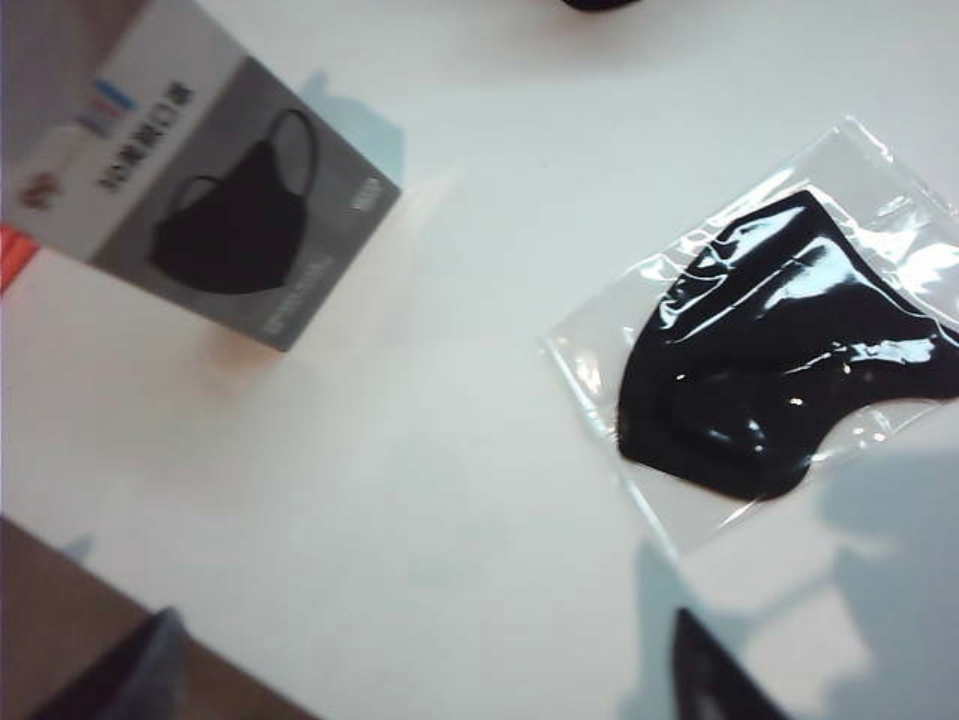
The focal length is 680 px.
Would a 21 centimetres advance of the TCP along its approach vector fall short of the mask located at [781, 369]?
No.
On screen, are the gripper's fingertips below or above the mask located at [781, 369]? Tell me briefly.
In the shot, the gripper's fingertips are below the mask located at [781, 369].
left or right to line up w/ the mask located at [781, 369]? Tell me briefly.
right
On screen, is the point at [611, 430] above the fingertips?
Yes.
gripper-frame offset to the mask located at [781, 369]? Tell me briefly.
Shift 12.0 centimetres right, 6.1 centimetres down and 16.5 centimetres forward.
